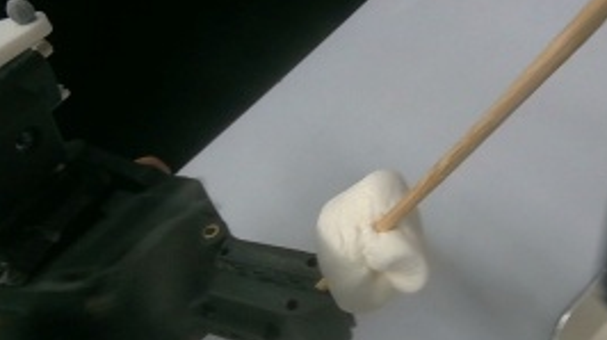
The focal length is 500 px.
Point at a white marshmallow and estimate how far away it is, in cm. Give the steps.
Position in the image: (373, 263)
Edge pixels: (348, 191), (392, 296)
Size in the image = √((392 − 348)² + (296 − 191)²) = 114 px
Actual size ≈ 2.5 cm
Distance from the camera = focal length × actual size / size in the image = 500 × 2.5 / 114 = 11.0 cm
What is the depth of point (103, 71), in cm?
80.3
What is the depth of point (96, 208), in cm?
16.3
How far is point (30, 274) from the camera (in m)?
0.142
